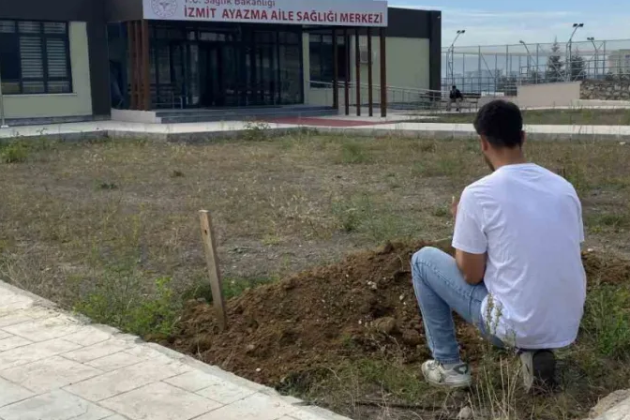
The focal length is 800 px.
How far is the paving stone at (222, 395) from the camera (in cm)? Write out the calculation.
Opposite edges: (195, 392), (250, 393)
True size: about 25.3 cm
Size in pixels = sqrt((250 - 195)^2 + (393 - 392)^2) = 55 px
Depth = focal length * true size / size in pixels = 800 * 25.3 / 55 = 368.0 cm
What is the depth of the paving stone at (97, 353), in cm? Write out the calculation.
Opposite edges: (59, 355), (127, 347)
True size: about 36.7 cm
Size in pixels = sqrt((127 - 59)^2 + (355 - 347)^2) = 68 px
Depth = focal length * true size / size in pixels = 800 * 36.7 / 68 = 431.8 cm
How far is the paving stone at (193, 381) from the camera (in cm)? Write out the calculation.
Opposite edges: (165, 381), (216, 383)
True size: about 24.5 cm
Size in pixels = sqrt((216 - 165)^2 + (383 - 381)^2) = 51 px
Depth = focal length * true size / size in pixels = 800 * 24.5 / 51 = 384.3 cm
